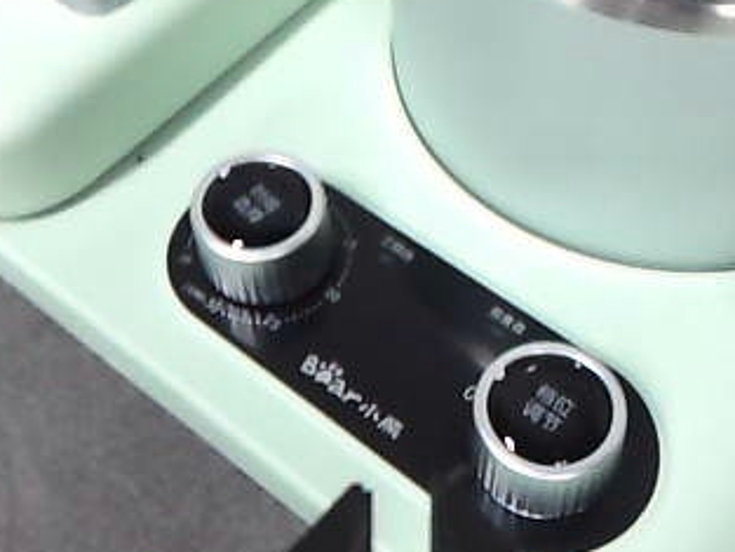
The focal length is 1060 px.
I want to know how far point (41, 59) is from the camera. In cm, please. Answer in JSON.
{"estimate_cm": 26.6}

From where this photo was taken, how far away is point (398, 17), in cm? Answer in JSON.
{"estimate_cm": 27.2}

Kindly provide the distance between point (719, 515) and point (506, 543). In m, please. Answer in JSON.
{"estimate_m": 0.142}

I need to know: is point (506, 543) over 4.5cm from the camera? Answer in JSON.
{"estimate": true}

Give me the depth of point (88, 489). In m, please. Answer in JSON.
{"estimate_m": 0.299}

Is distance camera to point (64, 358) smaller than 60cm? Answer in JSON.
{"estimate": true}

